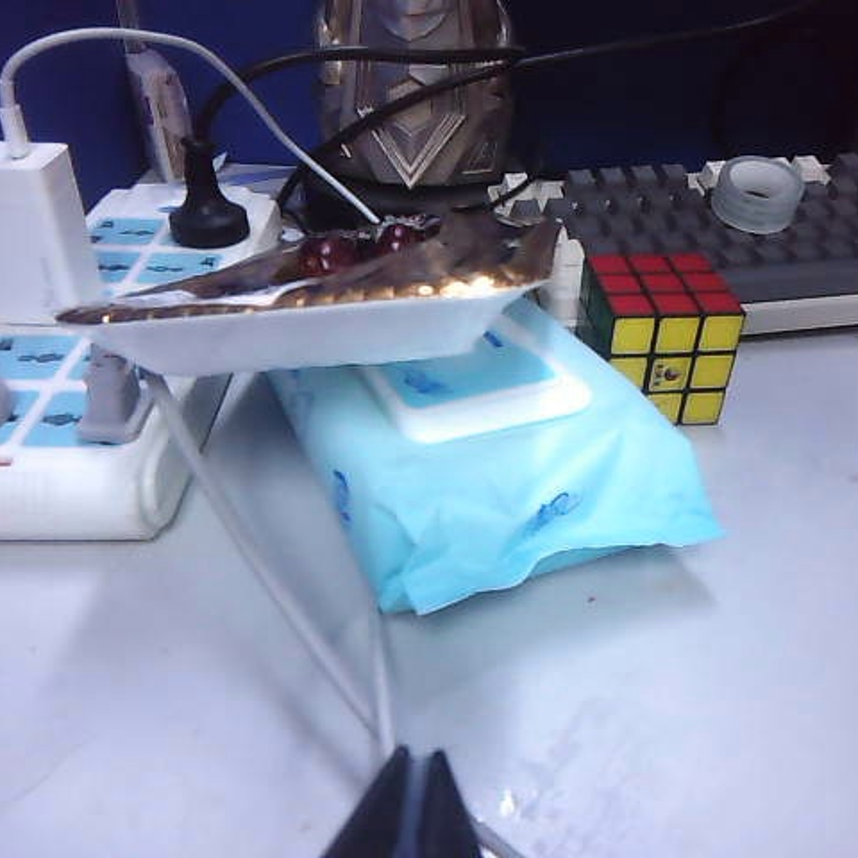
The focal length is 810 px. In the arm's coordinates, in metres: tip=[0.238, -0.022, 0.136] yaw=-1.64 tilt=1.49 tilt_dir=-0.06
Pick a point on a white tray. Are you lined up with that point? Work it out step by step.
White tray: pixel (401, 329)
Spot straight below the gripper: below the picture
Error right in the picture ≈ -0.019 m
Error up in the picture ≈ 0.137 m
Picture right, in the arm's axes = (cos(yaw), sin(yaw)) = (cos(-1.64), sin(-1.64)) = (-0.069, -0.998)
Picture up, in the arm's axes = (-sin(yaw), cos(yaw)) = (0.998, -0.069)
Move = error right × picture right + error up × picture up = -0.019 × (-0.069, -0.998) + 0.137 × (0.998, -0.069) = (0.138, 0.010) m
Target = tip + move = (0.238, -0.022) + (0.138, 0.010) = (0.376, -0.012) m
Length of the move = √(0.138² + 0.010²) = 0.138 m
Lined up (within 0.02 m)? 0.138 ≥ 0.02, so no
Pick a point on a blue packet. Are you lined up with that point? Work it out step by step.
Blue packet: pixel (456, 519)
Spot straight below the gripper: below the picture
Error right in the picture ≈ -0.005 m
Error up in the picture ≈ 0.126 m
Picture right, in the arm's axes = (cos(yaw), sin(yaw)) = (cos(-1.64), sin(-1.64)) = (-0.069, -0.998)
Picture up, in the arm's axes = (-sin(yaw), cos(yaw)) = (0.998, -0.069)
Move = error right × picture right + error up × picture up = -0.005 × (-0.069, -0.998) + 0.126 × (0.998, -0.069) = (0.126, -0.004) m
Target = tip + move = (0.238, -0.022) + (0.126, -0.004) = (0.364, -0.026) m
Length of the move = √(0.126² + (-0.004)²) = 0.126 m
Lined up (within 0.02 m)? 0.126 ≥ 0.02, so no
